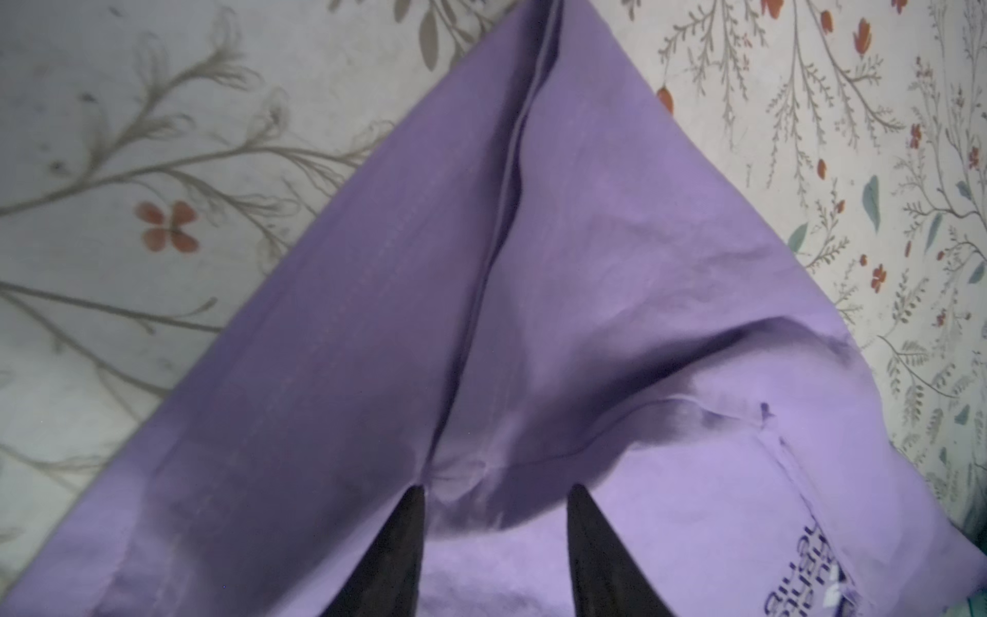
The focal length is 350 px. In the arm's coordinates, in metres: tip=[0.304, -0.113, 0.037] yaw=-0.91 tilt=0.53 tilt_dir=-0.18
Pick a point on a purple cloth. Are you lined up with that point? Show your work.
Purple cloth: pixel (540, 313)
Spot straight below the gripper: (465, 469)
Error right in the picture ~ 0.026 m
Error up in the picture ~ 0.046 m
Picture right, in the arm's axes = (cos(yaw), sin(yaw)) = (cos(-0.91), sin(-0.91)) = (0.614, -0.790)
Picture up, in the arm's axes = (-sin(yaw), cos(yaw)) = (0.790, 0.614)
Move = error right * picture right + error up * picture up = 0.026 * (0.614, -0.790) + 0.046 * (0.790, 0.614) = (0.052, 0.008) m
New position = tip + move = (0.304, -0.113) + (0.052, 0.008) = (0.356, -0.105) m
Distance to move = sqrt(0.052**2 + 0.008**2) = 0.053 m
Lined up (within 0.02 m)? 0.053 >= 0.02, so no
